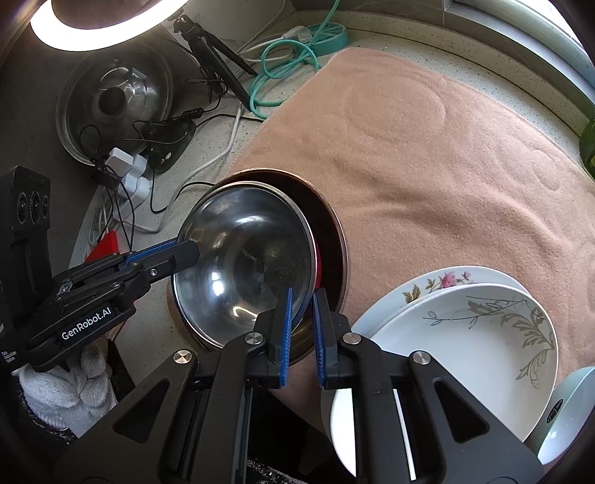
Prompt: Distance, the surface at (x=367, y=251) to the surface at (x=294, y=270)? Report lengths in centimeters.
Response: 7.4

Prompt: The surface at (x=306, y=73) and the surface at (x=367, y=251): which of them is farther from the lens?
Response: surface at (x=306, y=73)

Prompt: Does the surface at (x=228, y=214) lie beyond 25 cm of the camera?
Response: No

